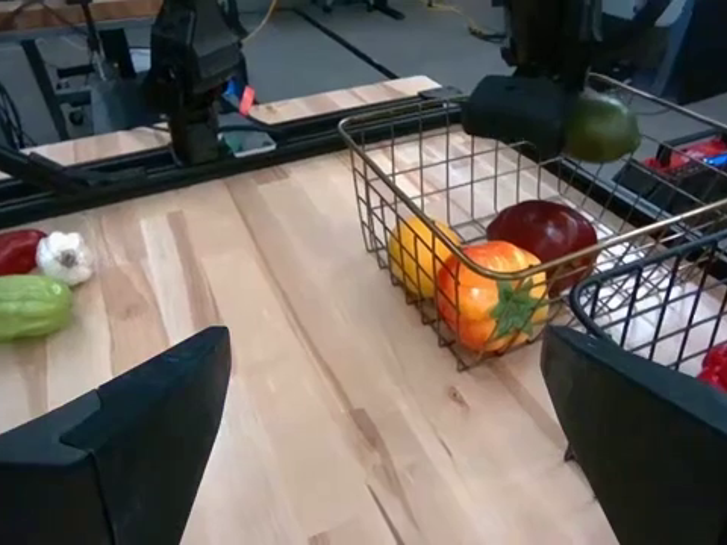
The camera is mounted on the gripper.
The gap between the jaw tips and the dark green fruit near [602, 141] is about 34 centimetres.
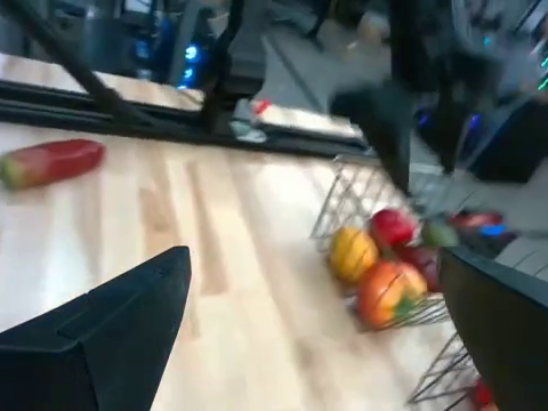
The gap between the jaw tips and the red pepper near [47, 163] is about 42 centimetres.
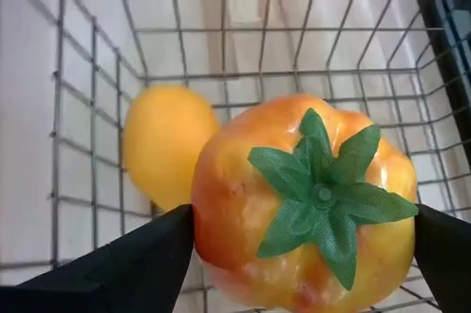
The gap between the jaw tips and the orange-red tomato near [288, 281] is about 3 centimetres.
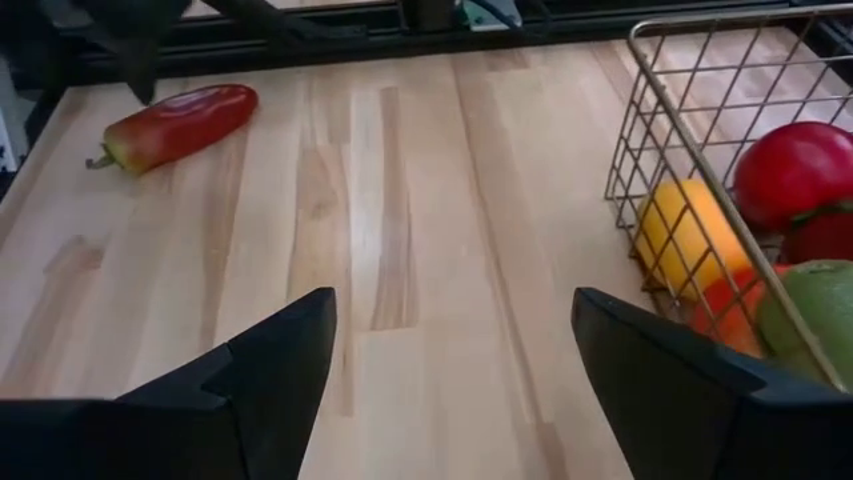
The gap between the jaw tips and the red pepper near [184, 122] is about 33 centimetres.
